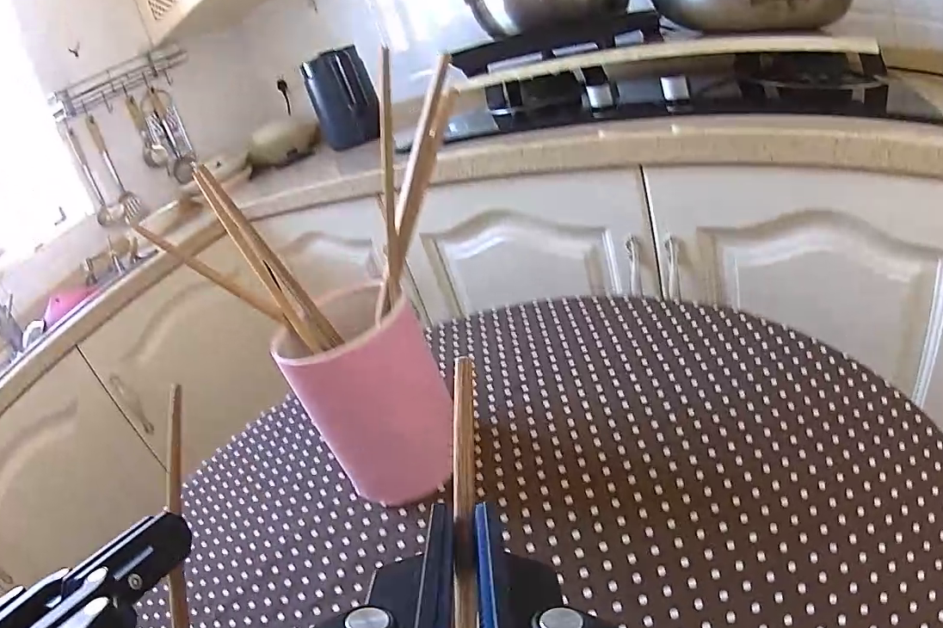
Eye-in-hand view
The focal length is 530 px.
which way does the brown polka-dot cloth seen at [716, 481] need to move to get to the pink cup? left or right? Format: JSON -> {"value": "left"}
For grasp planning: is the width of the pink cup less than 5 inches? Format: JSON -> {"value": true}
